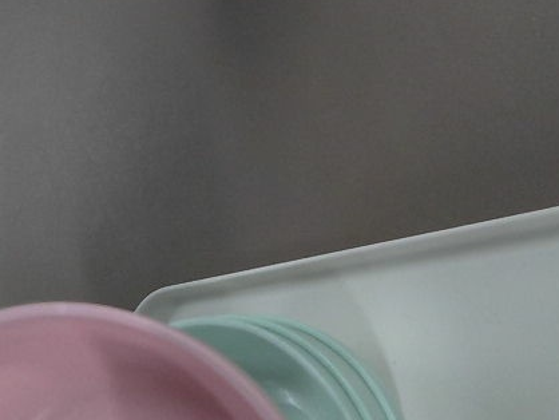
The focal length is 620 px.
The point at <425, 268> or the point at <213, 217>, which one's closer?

the point at <425, 268>

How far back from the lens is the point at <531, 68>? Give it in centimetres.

~28 centimeters

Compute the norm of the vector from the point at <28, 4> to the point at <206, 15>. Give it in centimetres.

~16 centimeters

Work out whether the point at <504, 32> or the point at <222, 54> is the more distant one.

the point at <222, 54>

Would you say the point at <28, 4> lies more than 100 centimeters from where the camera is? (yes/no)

no

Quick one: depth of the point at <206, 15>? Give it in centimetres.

~37 centimeters

